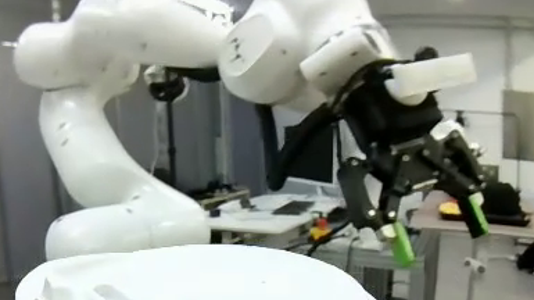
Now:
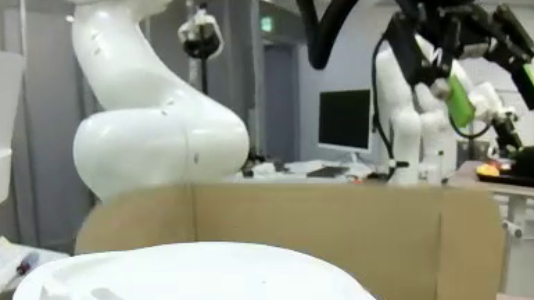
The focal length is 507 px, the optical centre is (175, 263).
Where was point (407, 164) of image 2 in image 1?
hidden
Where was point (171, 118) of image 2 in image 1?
[136, 216]
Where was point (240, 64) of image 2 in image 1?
[206, 91]
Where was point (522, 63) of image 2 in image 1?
[468, 192]
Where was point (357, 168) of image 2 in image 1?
[321, 202]
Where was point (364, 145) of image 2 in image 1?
[328, 180]
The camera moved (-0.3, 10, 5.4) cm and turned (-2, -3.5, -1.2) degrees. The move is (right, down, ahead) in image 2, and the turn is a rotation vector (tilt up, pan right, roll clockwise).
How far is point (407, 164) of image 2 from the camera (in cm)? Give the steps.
Match in image 1: hidden, so can't triangulate
Depth by eye ≈ 185.5 cm
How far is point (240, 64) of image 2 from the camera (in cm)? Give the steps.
Match in image 1: (206, 91)
Lens distortion: too large to triangulate
Depth by eye ≈ 510.4 cm
